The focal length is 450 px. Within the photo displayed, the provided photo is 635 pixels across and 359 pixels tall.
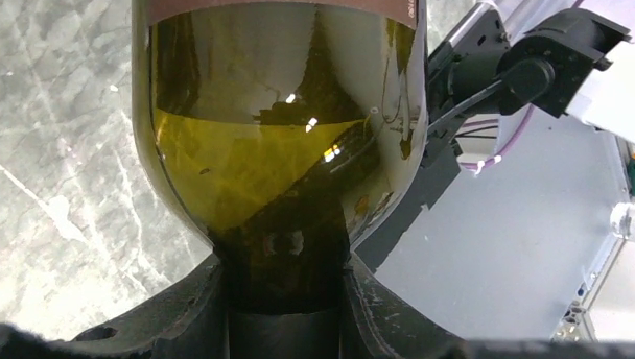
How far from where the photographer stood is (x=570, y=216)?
2.284ft

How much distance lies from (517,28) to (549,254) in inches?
13.03

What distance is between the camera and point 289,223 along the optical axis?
0.309ft

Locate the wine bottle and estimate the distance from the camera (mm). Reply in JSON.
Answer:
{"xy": [275, 135], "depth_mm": 88}

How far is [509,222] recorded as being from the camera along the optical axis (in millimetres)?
595

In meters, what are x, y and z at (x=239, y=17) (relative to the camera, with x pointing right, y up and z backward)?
(-0.015, 0.030, -0.086)

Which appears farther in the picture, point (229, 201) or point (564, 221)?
point (564, 221)

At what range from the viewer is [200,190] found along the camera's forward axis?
0.093 meters

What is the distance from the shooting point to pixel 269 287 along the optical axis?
10.3cm

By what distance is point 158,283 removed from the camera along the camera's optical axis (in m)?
0.328

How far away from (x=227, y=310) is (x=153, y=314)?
0.029 metres

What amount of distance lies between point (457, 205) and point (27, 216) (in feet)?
1.397

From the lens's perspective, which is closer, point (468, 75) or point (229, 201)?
point (229, 201)

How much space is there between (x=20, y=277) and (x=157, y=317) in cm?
25.2

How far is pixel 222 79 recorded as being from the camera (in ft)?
0.287

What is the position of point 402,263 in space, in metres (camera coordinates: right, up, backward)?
(0.090, -0.090, -0.478)

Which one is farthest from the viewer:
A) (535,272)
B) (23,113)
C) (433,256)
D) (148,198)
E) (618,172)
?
(618,172)

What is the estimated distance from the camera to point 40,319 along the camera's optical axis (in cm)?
28.4
